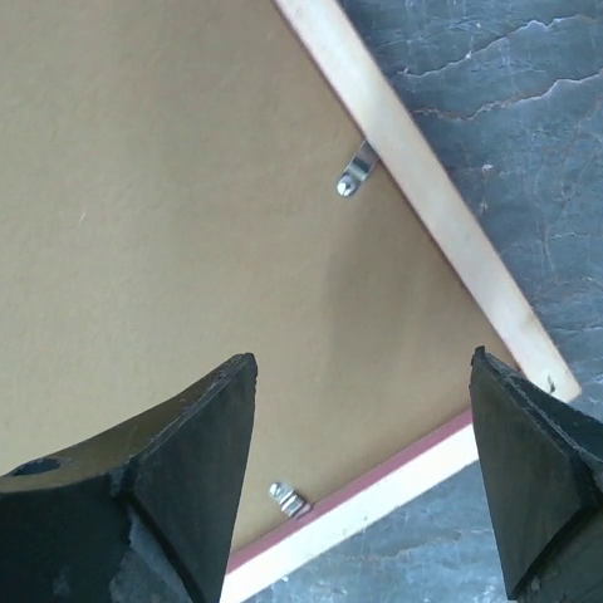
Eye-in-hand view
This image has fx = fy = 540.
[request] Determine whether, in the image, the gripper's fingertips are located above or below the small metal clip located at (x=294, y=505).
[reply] Above.
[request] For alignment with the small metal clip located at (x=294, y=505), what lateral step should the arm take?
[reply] 3.0 cm left.
